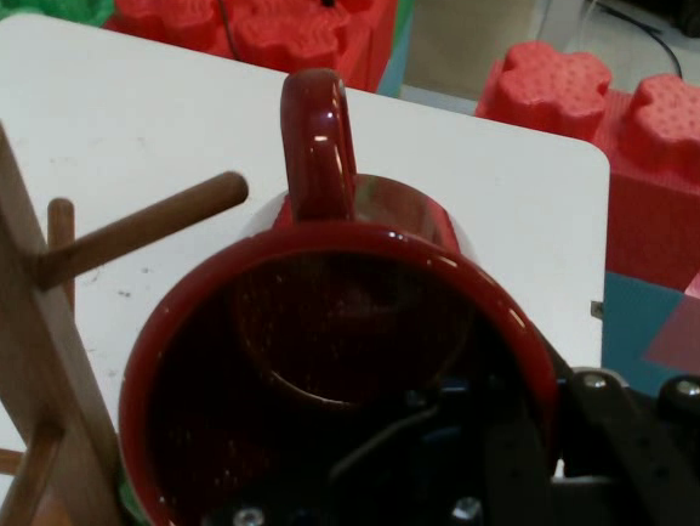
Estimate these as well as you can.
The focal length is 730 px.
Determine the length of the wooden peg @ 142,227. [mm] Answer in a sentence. Lengthwise, the wooden peg @ 142,227 comes in at around 65mm.
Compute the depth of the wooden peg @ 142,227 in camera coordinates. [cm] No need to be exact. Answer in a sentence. From the viewpoint of this photo, the wooden peg @ 142,227 is 20cm away.
